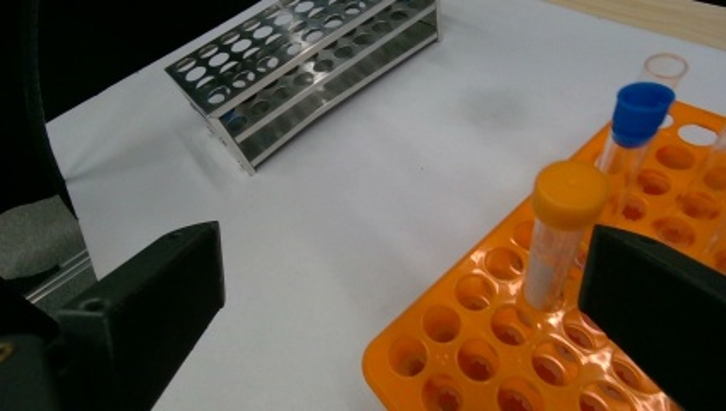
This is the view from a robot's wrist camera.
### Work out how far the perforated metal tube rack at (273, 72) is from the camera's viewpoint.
29.4 cm

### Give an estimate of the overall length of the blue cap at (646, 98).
2.2 cm

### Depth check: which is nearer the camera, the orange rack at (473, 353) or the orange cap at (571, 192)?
The orange cap

